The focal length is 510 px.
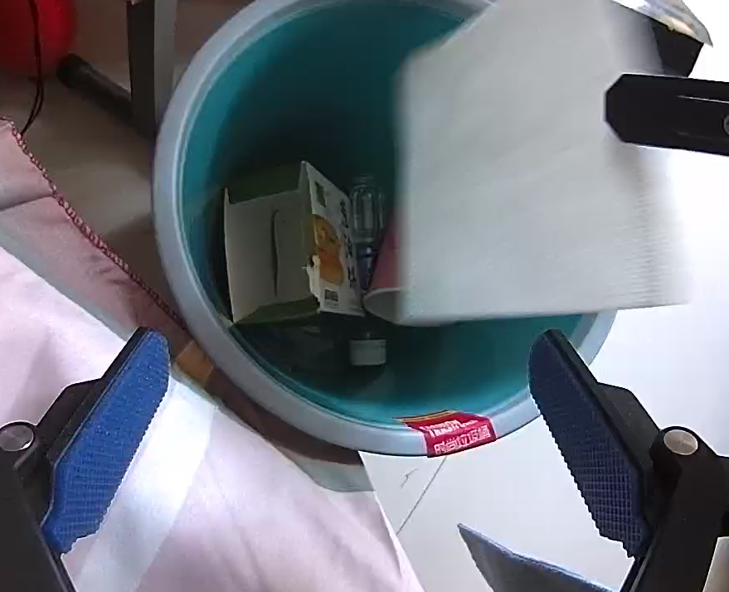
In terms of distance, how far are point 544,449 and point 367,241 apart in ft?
1.524

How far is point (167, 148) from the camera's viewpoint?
187 mm

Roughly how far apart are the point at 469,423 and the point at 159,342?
139mm

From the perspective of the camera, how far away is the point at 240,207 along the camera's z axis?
315 mm

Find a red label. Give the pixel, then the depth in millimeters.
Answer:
(456, 431), 205 millimeters

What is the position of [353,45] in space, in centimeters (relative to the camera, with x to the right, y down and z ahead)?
(-0.5, -14.1, 26.3)

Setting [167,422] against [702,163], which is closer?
[167,422]

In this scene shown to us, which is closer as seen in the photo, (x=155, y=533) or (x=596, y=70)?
(x=155, y=533)

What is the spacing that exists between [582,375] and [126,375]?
0.093 meters

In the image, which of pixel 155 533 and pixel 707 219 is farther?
pixel 707 219

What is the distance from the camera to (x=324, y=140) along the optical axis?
1.152 feet

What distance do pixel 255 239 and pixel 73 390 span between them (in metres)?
0.231

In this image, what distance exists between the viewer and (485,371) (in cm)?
26.9

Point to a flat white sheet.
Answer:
(527, 178)

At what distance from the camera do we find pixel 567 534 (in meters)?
0.664

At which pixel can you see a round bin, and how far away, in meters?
(195, 128), 0.205 meters

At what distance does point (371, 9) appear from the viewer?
0.236 metres

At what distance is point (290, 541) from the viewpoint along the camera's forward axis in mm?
132

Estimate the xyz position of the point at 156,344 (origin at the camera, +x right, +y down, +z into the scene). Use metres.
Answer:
(-0.048, 0.013, 0.113)

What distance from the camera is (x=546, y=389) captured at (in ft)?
0.366

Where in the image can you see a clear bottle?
(366,211)
